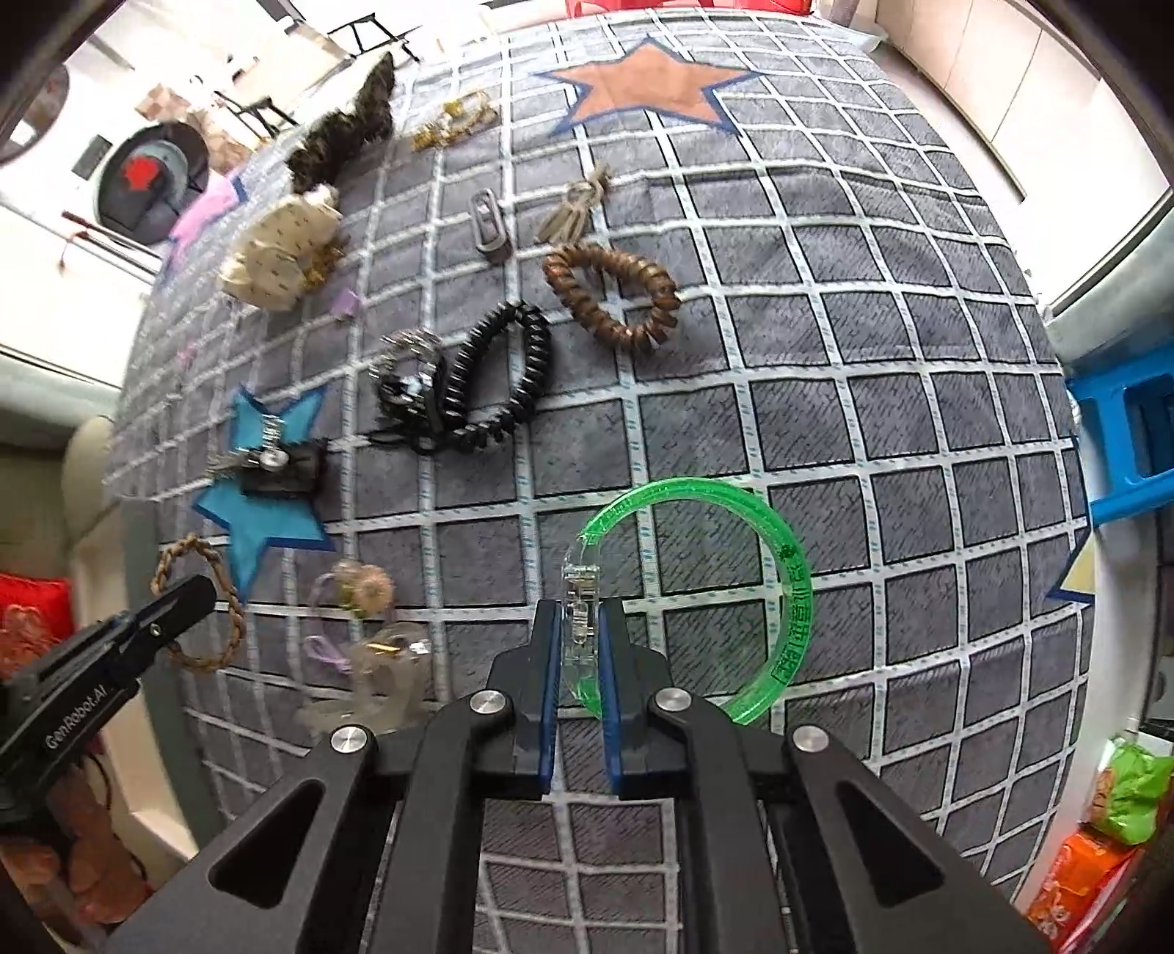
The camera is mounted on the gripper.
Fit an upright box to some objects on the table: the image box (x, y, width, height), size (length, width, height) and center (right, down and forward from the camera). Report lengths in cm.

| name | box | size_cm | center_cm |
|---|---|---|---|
| brown coiled hair tie | [542, 244, 139, 109] | [5.7, 3.8, 1.8] | [1.1, -7.2, 16.9] |
| black coiled hair tie | [368, 302, 183, 152] | [9.1, 5.3, 1.9] | [-5.4, -3.5, 17.4] |

